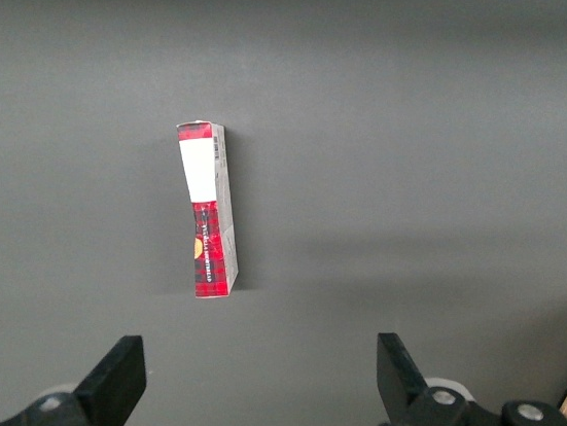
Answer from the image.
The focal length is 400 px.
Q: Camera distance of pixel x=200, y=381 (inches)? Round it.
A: Around 23 in
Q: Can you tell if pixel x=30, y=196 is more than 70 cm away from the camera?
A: Nope
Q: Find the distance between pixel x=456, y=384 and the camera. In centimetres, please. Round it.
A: Around 60 cm
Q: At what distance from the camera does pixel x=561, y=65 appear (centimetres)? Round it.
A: Around 50 cm
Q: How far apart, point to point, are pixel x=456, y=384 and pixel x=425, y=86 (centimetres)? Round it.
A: Around 44 cm
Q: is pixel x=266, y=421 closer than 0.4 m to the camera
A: Nope
